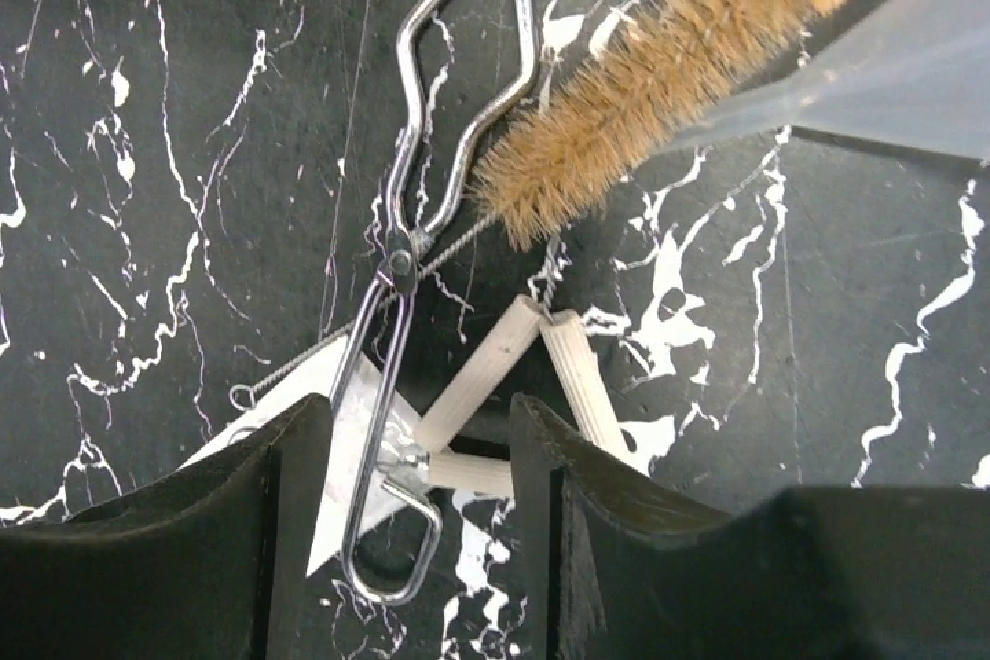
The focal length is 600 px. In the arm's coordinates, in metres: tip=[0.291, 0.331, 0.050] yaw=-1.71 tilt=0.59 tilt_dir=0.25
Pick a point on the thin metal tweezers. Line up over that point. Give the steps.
Thin metal tweezers: at (409, 239)
Going straight down, the gripper lands at: (446, 361)
Gap right in the image ≈ -0.008 m
Gap up in the image ≈ 0.037 m
Image right, in the arm's axes = (cos(yaw), sin(yaw)) = (cos(-1.71), sin(-1.71)) = (-0.139, -0.990)
Image up, in the arm's axes = (-sin(yaw), cos(yaw)) = (0.990, -0.139)
Move = gap right * image right + gap up * image up = -0.008 * (-0.139, -0.990) + 0.037 * (0.990, -0.139) = (0.038, 0.003) m
Goal = tip + move = (0.291, 0.331) + (0.038, 0.003) = (0.329, 0.334) m
Length of the move = sqrt(0.038^2 + 0.003^2) = 0.038 m
Lined up before the move (within 0.02 m)? 0.038 >= 0.02, so no
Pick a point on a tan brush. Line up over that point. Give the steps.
Tan brush: at (692, 48)
Going straight down, the gripper lands at: (446, 361)
Gap right in the image ≈ 0.056 m
Gap up in the image ≈ 0.081 m
Image right, in the arm's axes = (cos(yaw), sin(yaw)) = (cos(-1.71), sin(-1.71)) = (-0.139, -0.990)
Image up, in the arm's axes = (-sin(yaw), cos(yaw)) = (0.990, -0.139)
Move = gap right * image right + gap up * image up = 0.056 * (-0.139, -0.990) + 0.081 * (0.990, -0.139) = (0.072, -0.067) m
Goal = tip + move = (0.291, 0.331) + (0.072, -0.067) = (0.363, 0.264) m
Length of the move = sqrt(0.072^2 + (-0.067)^2) = 0.098 m
Lined up before the move (within 0.02 m)? 0.098 >= 0.02, so no
